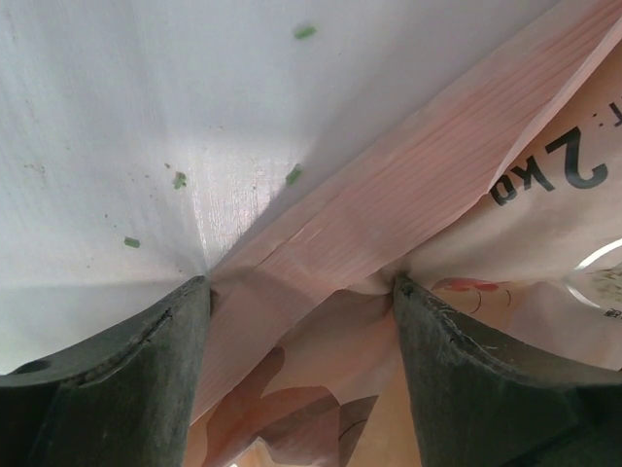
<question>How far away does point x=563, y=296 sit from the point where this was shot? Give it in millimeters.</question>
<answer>146</answer>
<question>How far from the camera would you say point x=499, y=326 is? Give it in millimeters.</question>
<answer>149</answer>
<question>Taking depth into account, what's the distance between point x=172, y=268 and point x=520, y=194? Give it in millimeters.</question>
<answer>115</answer>
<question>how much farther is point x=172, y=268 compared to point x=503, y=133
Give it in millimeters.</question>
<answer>33</answer>
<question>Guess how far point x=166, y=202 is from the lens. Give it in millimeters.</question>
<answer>130</answer>
